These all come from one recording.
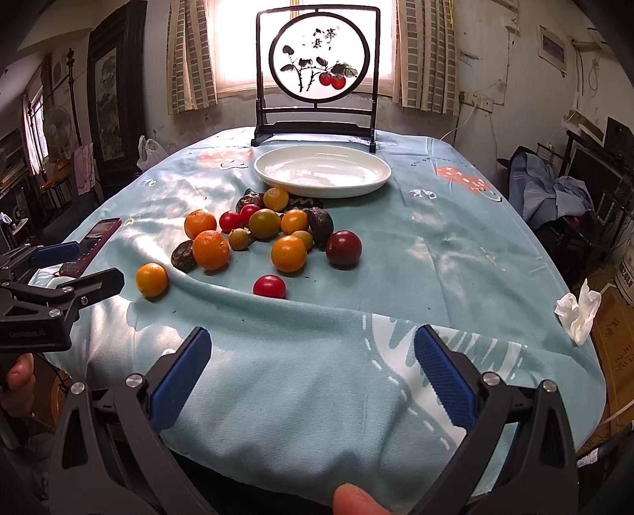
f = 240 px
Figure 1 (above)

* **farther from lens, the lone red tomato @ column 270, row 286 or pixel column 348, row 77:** Pixel column 348, row 77
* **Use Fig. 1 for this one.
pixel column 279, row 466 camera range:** 110 millimetres
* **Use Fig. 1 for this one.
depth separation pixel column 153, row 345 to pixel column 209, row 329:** 35 millimetres
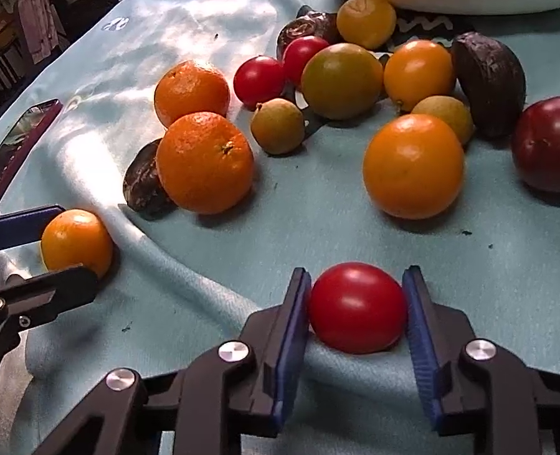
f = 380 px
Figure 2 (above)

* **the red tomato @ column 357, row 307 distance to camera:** 99 millimetres
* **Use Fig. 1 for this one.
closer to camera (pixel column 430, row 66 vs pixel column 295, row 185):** Pixel column 295, row 185
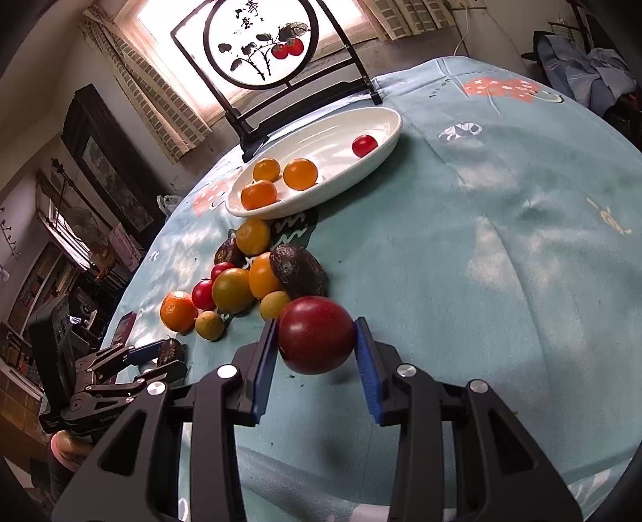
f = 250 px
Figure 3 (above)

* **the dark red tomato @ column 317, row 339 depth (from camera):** 99 millimetres
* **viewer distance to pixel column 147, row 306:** 347 millimetres
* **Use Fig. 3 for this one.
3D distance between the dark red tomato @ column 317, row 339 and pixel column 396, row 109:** 379 millimetres
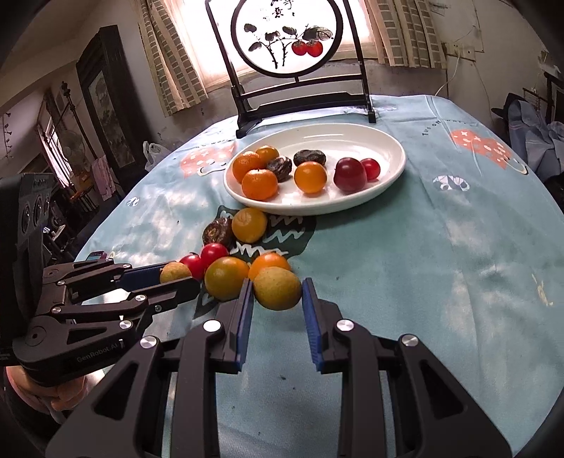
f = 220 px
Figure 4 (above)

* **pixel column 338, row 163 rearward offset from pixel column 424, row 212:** 36 millimetres
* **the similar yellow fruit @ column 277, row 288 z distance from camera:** 112 millimetres
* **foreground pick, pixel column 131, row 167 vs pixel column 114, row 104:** Pixel column 114, row 104
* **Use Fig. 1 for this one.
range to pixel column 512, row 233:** 312 millimetres
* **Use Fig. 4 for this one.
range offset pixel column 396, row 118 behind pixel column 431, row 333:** 281 millimetres
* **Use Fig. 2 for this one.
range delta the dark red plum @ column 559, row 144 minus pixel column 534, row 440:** 57 millimetres
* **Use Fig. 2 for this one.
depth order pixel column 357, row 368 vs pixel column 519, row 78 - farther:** Pixel column 519, row 78
